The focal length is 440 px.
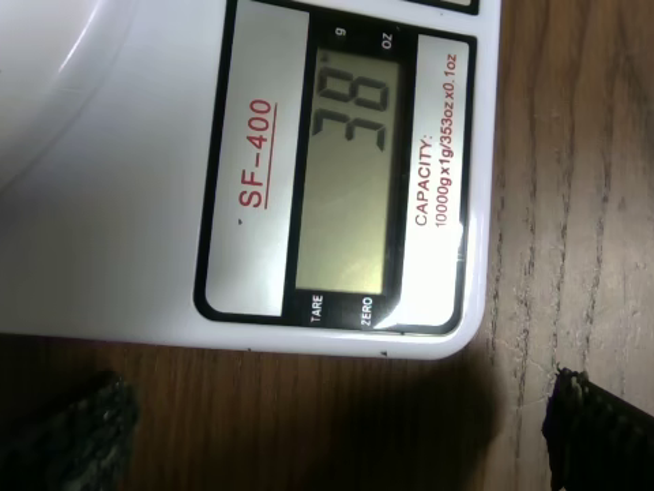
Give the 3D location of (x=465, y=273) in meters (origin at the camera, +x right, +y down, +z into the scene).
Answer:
(0.031, 0.006, 0.098)

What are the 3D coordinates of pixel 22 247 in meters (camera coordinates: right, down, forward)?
(-0.058, 0.000, 0.086)

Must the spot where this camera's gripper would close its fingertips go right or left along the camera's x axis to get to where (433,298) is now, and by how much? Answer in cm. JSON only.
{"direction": "right", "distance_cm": 2.0}

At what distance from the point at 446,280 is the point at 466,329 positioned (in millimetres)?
12

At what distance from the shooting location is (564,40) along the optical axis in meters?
0.119

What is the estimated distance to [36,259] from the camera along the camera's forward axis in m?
0.086

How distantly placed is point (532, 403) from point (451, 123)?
7.3cm

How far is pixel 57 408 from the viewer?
77 mm

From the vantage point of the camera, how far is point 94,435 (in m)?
0.087

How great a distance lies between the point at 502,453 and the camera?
11.0 cm

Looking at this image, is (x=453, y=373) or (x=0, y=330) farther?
(x=453, y=373)

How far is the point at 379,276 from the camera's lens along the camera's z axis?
0.311 feet

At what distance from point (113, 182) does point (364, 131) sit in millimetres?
52

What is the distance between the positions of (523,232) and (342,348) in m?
0.059

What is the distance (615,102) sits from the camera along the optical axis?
118mm

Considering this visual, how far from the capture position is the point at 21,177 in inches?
3.40

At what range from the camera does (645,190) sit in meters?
0.117

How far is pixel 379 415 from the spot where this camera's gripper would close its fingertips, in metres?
0.019

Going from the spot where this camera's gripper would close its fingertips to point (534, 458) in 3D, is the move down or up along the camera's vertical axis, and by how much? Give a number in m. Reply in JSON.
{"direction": "down", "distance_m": 0.021}

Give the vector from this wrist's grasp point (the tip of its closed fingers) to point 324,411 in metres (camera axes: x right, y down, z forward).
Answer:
(-0.003, 0.007, 0.014)

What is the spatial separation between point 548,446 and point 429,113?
8.3 cm

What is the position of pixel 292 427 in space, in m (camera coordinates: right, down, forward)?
(-0.008, 0.044, 0.108)

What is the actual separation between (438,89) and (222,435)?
96 millimetres

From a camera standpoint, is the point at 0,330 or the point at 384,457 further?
the point at 384,457

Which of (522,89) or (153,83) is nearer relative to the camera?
(153,83)
